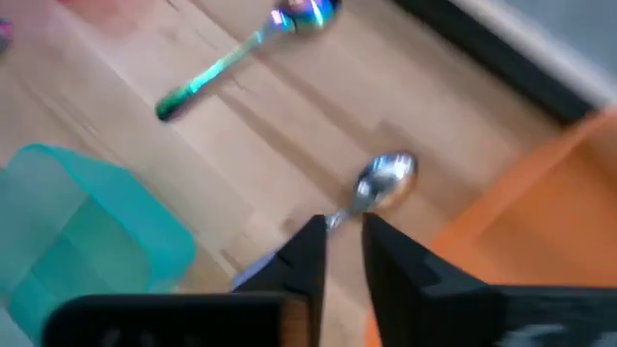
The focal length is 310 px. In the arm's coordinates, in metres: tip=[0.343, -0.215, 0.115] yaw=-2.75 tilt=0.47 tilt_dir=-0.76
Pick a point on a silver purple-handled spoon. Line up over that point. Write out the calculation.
Silver purple-handled spoon: at (387, 178)
Going straight down, the gripper lands at: (362, 209)
Offset right in the image: about 0.018 m
Offset up in the image: about 0.022 m
Image right, in the arm's axes = (cos(yaw), sin(yaw)) = (cos(-2.75), sin(-2.75)) = (-0.924, -0.382)
Image up, in the arm's axes = (-sin(yaw), cos(yaw)) = (0.382, -0.924)
Move = offset right * image right + offset up * image up = 0.018 * (-0.924, -0.382) + 0.022 * (0.382, -0.924) = (-0.008, -0.027) m
Target = tip + move = (0.343, -0.215) + (-0.008, -0.027) = (0.335, -0.242) m
Length of the move = sqrt((-0.008)^2 + (-0.027)^2) = 0.028 m
Lined up to begin with (within 0.02 m)? 0.028 >= 0.02, so no
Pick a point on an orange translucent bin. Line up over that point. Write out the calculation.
Orange translucent bin: at (532, 236)
Going straight down, the gripper lands at: (362, 209)
Offset right in the image: about 0.113 m
Offset up in the image: about -0.017 m
Image right, in the arm's axes = (cos(yaw), sin(yaw)) = (cos(-2.75), sin(-2.75)) = (-0.924, -0.382)
Image up, in the arm's axes = (-sin(yaw), cos(yaw)) = (0.382, -0.924)
Move = offset right * image right + offset up * image up = 0.113 * (-0.924, -0.382) + (-0.017) * (0.382, -0.924) = (-0.111, -0.027) m
Target = tip + move = (0.343, -0.215) + (-0.111, -0.027) = (0.232, -0.242) m
Length of the move = sqrt((-0.111)^2 + (-0.027)^2) = 0.114 m
Lined up to begin with (within 0.02 m)? 0.114 >= 0.02, so no
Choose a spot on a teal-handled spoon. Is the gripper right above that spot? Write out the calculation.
Teal-handled spoon: at (299, 15)
Going straight down, the gripper lands at: (362, 209)
Offset right in the image: about -0.045 m
Offset up in the image: about 0.143 m
Image right, in the arm's axes = (cos(yaw), sin(yaw)) = (cos(-2.75), sin(-2.75)) = (-0.924, -0.382)
Image up, in the arm's axes = (-sin(yaw), cos(yaw)) = (0.382, -0.924)
Move = offset right * image right + offset up * image up = -0.045 * (-0.924, -0.382) + 0.143 * (0.382, -0.924) = (0.096, -0.115) m
Target = tip + move = (0.343, -0.215) + (0.096, -0.115) = (0.439, -0.330) m
Length of the move = sqrt(0.096^2 + (-0.115)^2) = 0.150 m
Lined up (within 0.02 m)? 0.150 >= 0.02, so no
